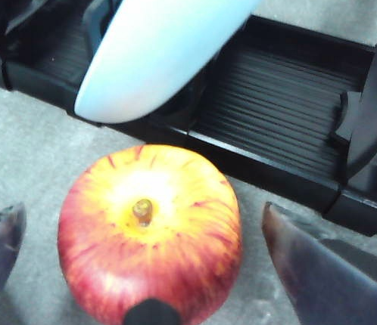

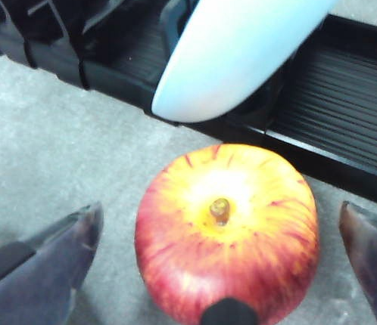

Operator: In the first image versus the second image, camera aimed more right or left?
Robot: Right.
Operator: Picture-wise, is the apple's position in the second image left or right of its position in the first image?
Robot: Right.
